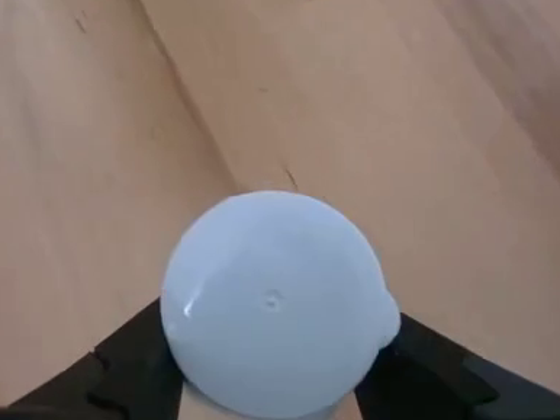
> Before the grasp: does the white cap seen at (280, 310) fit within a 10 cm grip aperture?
yes
